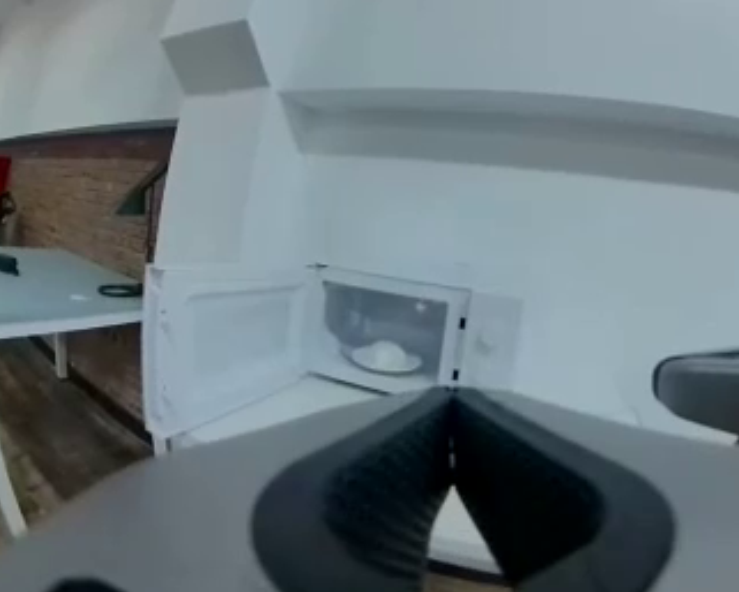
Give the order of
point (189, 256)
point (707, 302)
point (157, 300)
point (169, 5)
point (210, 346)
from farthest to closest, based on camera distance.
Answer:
point (169, 5) → point (189, 256) → point (707, 302) → point (210, 346) → point (157, 300)

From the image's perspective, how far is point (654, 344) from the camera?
0.722 m

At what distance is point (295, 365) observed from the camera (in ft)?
2.458

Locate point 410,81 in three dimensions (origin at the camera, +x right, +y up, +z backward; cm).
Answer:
(8.4, 53.0, -75.8)

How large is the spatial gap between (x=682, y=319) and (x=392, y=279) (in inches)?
29.87

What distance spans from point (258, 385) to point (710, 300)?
3.528 feet

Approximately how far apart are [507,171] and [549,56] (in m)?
0.321

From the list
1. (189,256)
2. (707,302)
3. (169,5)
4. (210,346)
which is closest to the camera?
(210,346)

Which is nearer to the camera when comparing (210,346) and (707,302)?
(210,346)

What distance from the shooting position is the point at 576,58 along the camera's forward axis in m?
0.582

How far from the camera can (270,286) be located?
2.080ft

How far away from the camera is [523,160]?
80.7 cm

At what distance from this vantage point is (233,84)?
3.125 feet

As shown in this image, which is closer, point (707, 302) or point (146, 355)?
point (146, 355)

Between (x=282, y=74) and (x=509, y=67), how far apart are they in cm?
66.7

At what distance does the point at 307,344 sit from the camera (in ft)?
2.521

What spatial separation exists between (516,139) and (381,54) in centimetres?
44.0

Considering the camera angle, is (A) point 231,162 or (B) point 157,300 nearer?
(B) point 157,300

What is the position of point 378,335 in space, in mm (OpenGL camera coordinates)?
(23, -106, -961)

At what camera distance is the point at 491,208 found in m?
0.860

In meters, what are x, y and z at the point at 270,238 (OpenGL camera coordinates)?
(-0.303, 0.167, -1.065)

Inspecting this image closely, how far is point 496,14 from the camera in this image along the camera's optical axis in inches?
25.42

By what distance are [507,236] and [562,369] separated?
1.277ft
